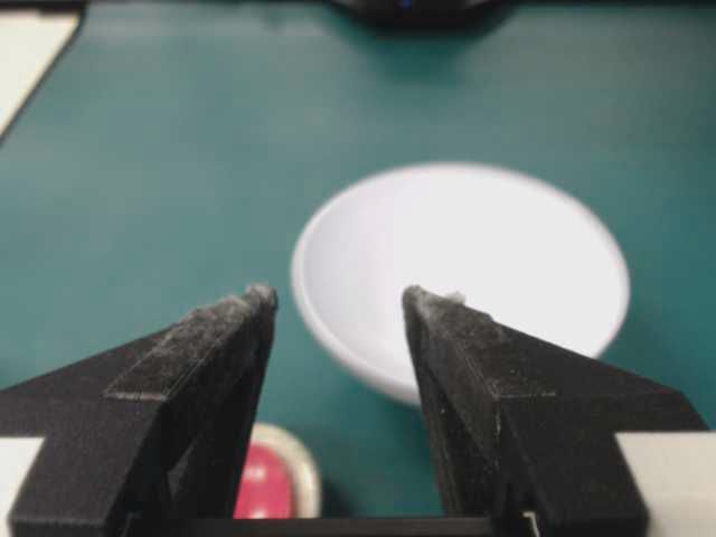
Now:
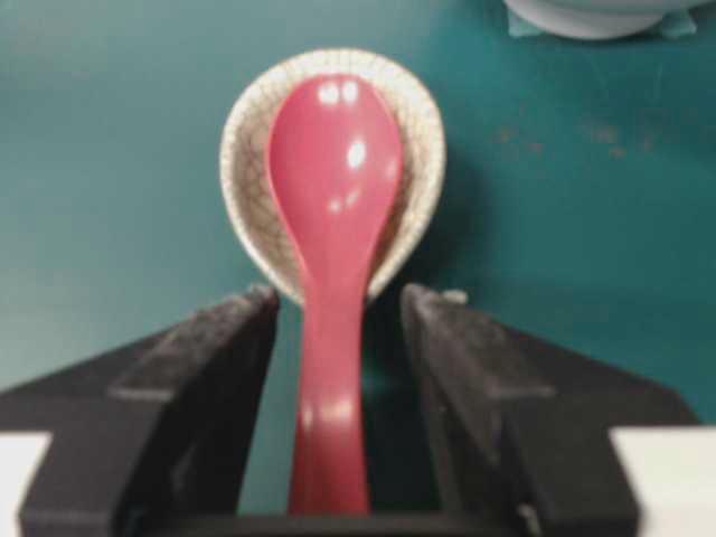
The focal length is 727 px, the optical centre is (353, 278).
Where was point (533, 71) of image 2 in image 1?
[400, 430]
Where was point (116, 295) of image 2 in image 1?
out of view
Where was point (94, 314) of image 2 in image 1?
out of view
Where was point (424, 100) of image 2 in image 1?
[306, 472]
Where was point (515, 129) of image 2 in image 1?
[380, 478]
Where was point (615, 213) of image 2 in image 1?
out of view
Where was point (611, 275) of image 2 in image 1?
out of view
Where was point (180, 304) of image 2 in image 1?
out of view
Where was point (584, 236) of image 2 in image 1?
out of view
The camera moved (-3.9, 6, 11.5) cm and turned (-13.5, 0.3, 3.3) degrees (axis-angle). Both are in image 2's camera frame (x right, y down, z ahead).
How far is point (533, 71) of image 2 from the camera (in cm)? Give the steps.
Match in image 1: (400, 430)
Lens distortion: small
Corrected for the turn = (400, 430) rotated by (13.5, -0.3, -3.3) degrees = (399, 254)
Shift in y = 254 − 71 = 183 px
Pixels from centre = 254 − 278 = -24 px
Depth = (focal length × move down − pixels from centre × move ahead) / shift = (727 × 6 − (-24) × 11.5) / 183 = (4362 − (-276)) / 183 = 4638 / 183 = 25.3 cm
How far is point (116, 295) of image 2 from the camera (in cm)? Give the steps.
Match in image 1: out of view, so can't triangulate
Estimated depth ≈ 21.4 cm
